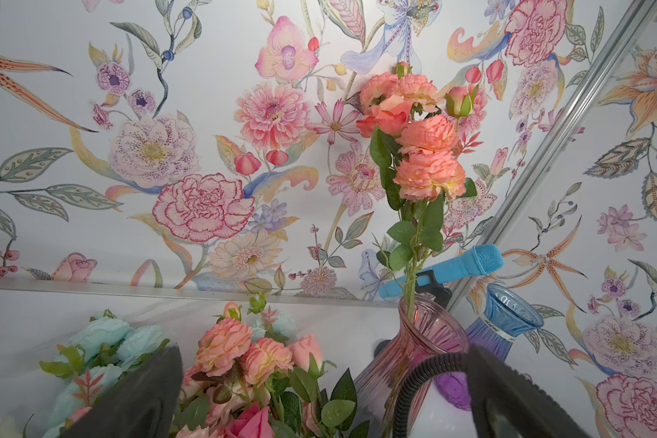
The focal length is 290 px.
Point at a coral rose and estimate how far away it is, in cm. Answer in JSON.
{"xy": [225, 342], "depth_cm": 33.9}
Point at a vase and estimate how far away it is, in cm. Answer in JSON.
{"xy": [376, 387], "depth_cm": 39.7}
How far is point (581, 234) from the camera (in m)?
0.68
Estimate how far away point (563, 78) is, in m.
0.69
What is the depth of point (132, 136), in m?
0.42
